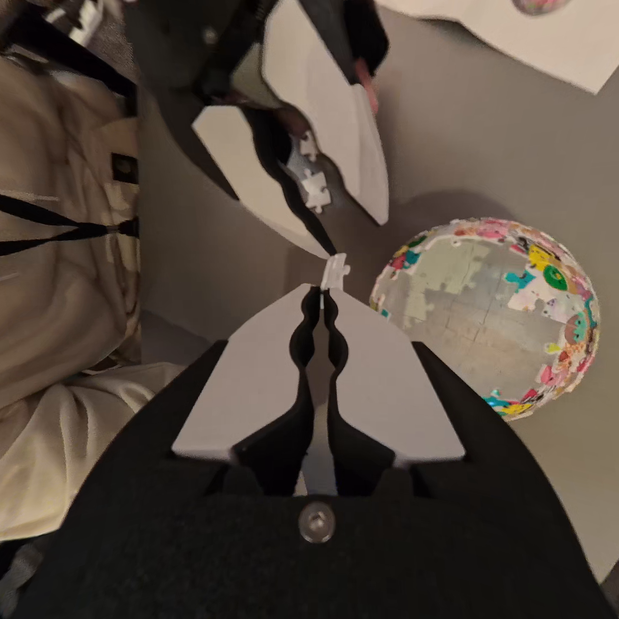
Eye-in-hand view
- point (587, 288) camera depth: 143 mm
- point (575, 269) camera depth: 145 mm
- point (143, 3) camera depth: 134 mm
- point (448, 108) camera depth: 232 mm
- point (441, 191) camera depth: 246 mm
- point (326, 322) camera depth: 121 mm
